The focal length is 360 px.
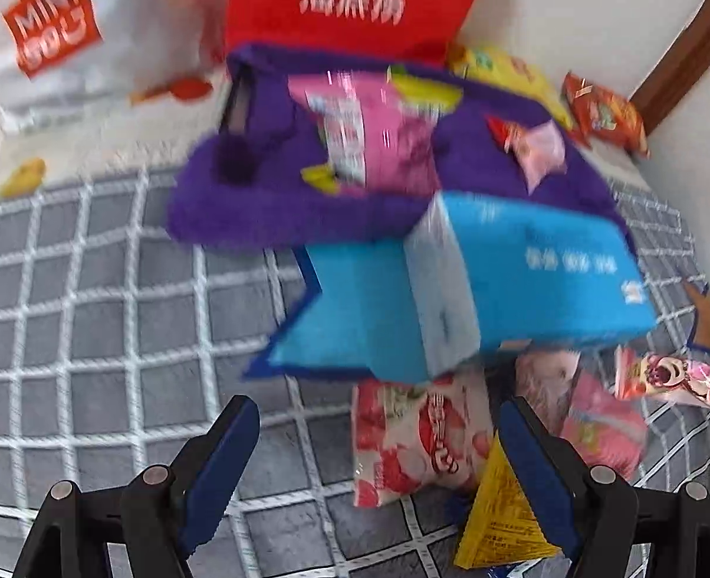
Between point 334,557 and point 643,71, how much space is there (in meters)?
0.80

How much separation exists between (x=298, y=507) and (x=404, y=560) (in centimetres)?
5.8

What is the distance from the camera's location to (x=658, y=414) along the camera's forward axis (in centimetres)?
21.0

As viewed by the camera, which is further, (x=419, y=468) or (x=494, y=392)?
(x=494, y=392)

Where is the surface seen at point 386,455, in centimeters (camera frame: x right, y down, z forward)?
(1.3, 7.4, 15.0)

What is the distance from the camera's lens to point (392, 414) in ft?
0.52

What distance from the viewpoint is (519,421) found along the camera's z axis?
0.301 feet

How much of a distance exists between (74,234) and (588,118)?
0.62 m

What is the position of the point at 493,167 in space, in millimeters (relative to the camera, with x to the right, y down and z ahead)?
(122, -110, 294)

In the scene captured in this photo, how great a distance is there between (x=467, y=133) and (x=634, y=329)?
0.23 metres

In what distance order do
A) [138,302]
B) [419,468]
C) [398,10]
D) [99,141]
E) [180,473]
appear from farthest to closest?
[398,10] > [99,141] > [138,302] > [419,468] > [180,473]

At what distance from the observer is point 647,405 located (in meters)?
0.21

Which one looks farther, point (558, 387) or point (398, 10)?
point (398, 10)

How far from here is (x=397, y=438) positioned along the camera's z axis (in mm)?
153

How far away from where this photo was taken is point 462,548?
13.0cm

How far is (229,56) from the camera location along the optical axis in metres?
0.27

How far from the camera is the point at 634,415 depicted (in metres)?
0.14

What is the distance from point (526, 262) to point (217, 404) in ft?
0.55

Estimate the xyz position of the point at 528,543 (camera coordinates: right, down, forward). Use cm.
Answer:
(7.4, 11.1, 11.6)

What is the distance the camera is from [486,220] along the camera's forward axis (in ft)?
0.58

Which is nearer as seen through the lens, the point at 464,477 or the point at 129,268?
the point at 464,477

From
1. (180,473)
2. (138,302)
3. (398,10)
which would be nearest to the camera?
(180,473)

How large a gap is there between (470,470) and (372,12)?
14.43 inches
